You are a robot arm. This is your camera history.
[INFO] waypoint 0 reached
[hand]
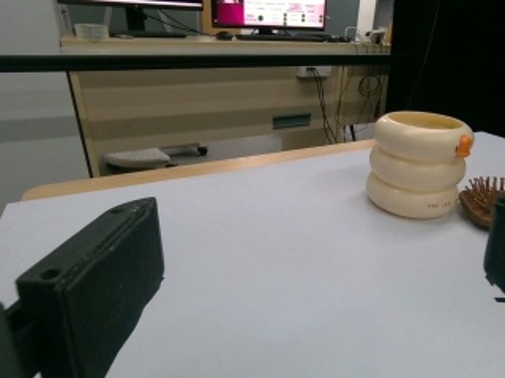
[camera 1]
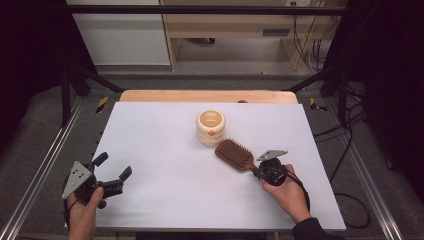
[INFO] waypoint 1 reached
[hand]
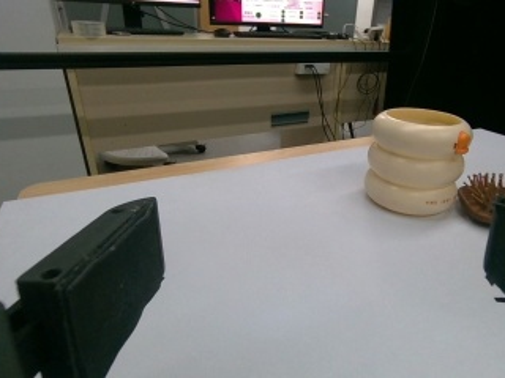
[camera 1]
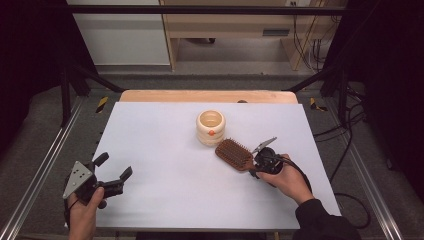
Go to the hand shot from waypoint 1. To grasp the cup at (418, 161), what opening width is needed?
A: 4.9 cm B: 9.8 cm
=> B: 9.8 cm
